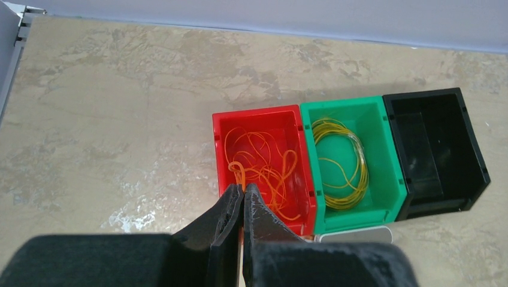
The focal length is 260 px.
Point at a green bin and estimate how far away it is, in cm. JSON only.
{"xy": [360, 113], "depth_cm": 39.7}
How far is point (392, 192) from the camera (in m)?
0.349
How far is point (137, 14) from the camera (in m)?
0.453
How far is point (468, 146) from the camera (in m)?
0.361
